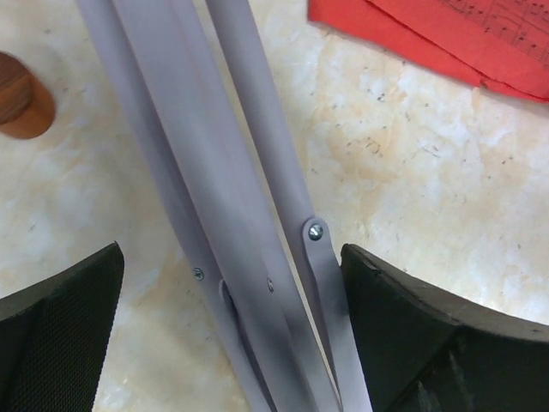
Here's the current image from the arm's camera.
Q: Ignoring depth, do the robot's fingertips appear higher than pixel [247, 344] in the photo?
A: Yes.
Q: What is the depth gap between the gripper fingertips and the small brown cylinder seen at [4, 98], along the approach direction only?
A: Something like 0.041 m.
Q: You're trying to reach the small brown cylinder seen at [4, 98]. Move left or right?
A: I'd say left.
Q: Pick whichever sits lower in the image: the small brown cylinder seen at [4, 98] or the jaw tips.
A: In the image, the jaw tips appear lower than the small brown cylinder seen at [4, 98].
